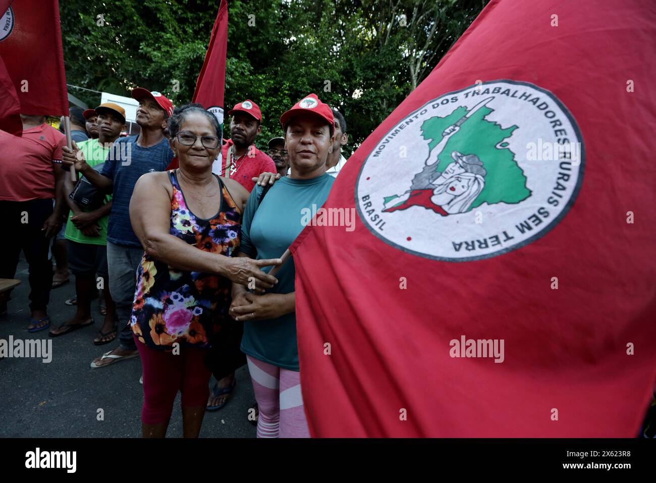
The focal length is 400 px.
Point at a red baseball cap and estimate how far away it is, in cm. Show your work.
Pixel: (311, 107)
Edges: (280, 116), (330, 108)
Size in the image = sqrt((330 - 280)**2 + (116 - 108)**2) = 51 px
Actual size ~ 17.0 cm
Distance from the camera = focal length * actual size / size in the image = 400 * 17.0 / 51 = 133.3 cm
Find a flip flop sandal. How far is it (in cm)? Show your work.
Pixel: (113, 357)
Edges: (91, 364), (138, 353)
Size in the image = sqrt((138 - 91)**2 + (364 - 353)**2) = 48 px
Actual size ~ 27.5 cm
Distance from the camera = focal length * actual size / size in the image = 400 * 27.5 / 48 = 229.2 cm
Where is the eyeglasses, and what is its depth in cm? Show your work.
Pixel: (193, 138)
Edges: (176, 136), (218, 143)
Size in the image = sqrt((218 - 176)**2 + (143 - 136)**2) = 43 px
Actual size ~ 14.3 cm
Distance from the camera = focal length * actual size / size in the image = 400 * 14.3 / 43 = 133.0 cm
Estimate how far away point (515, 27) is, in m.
1.072
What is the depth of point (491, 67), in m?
1.076
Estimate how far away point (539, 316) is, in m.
0.839
